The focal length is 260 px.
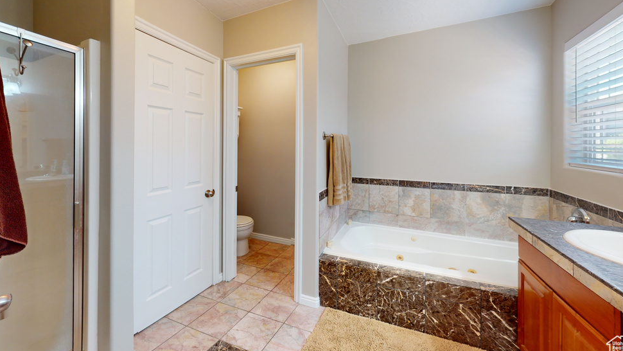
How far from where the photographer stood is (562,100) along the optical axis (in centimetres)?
202

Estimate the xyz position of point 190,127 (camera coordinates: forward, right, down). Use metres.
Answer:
(1.99, -0.94, -0.37)

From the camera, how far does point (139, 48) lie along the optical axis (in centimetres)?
162

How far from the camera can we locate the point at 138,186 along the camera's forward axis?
5.38 ft

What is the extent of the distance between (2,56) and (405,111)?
276 centimetres

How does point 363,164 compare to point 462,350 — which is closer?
point 462,350

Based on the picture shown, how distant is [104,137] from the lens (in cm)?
134

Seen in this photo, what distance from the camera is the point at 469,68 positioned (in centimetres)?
240

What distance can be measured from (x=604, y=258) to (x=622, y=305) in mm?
293

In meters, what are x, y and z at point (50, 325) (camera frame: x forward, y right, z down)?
(1.25, -1.31, 0.75)

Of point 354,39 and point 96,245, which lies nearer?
point 96,245

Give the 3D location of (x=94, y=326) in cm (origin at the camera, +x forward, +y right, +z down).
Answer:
(135, -116, 81)

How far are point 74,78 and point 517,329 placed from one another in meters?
2.79

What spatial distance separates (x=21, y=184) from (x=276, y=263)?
2124 millimetres

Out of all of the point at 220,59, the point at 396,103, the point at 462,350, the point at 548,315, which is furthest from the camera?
the point at 396,103

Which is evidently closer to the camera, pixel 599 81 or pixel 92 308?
pixel 92 308

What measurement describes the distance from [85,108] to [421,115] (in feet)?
8.50

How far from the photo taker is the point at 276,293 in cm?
220

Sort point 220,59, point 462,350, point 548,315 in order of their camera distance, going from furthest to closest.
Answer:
point 220,59, point 462,350, point 548,315

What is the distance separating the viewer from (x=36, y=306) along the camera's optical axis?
122cm

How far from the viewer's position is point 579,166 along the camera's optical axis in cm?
188

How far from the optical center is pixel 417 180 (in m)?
2.61

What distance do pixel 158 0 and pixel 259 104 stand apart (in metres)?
1.74
